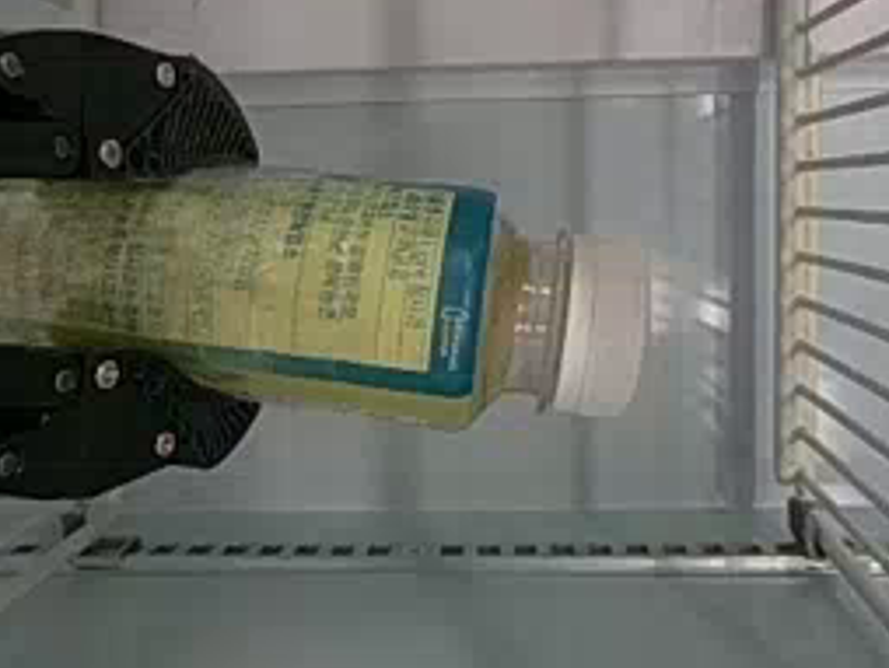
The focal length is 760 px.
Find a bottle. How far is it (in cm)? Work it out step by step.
Pixel: (330, 288)
Opposite edges: (242, 394), (265, 168)
Span in the image = sqrt((265 - 242)^2 + (394 - 168)^2) = 227 px
True span: about 4.7 cm
Depth = focal length * true span / span in the image = 760 * 4.7 / 227 = 15.7 cm
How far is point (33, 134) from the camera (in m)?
0.130
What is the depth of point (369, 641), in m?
0.238
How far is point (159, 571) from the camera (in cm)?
28.5
